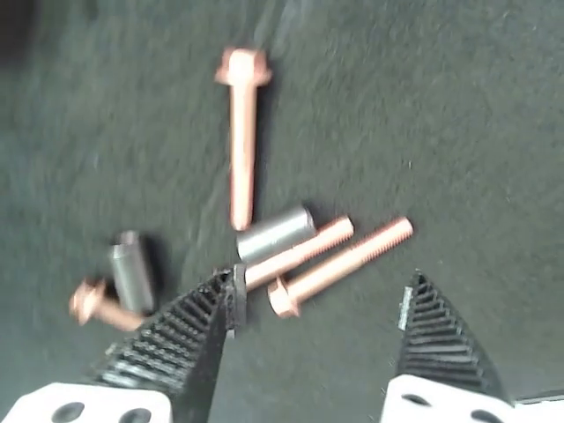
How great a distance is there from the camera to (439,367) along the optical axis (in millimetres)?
85

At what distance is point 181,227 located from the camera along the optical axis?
0.568 feet

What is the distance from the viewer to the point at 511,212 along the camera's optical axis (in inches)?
7.02

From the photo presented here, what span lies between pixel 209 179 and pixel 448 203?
0.104 m

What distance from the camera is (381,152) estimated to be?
162 mm

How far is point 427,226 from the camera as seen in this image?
7.05 inches

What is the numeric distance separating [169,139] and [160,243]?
4.9 cm

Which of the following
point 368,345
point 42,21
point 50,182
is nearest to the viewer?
point 42,21

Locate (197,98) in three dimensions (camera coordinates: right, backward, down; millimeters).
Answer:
(-28, -148, -40)

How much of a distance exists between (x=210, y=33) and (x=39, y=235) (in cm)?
11.1

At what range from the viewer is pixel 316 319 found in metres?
0.201

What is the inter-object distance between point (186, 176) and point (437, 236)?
0.114m

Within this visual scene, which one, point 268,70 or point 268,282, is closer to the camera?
point 268,70

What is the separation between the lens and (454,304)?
202mm

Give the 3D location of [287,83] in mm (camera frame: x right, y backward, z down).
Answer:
(5, -147, -46)

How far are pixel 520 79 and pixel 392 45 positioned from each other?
0.052m

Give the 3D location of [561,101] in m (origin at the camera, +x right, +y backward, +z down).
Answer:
(0.112, -0.155, -0.041)

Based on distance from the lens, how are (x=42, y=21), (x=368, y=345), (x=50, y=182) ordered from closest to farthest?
(x=42, y=21)
(x=50, y=182)
(x=368, y=345)

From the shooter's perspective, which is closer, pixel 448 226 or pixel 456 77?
pixel 456 77

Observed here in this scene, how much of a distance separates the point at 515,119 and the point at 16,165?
196mm

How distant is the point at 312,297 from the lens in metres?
0.195

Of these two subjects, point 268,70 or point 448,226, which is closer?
point 268,70

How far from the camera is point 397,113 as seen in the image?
15.4 centimetres
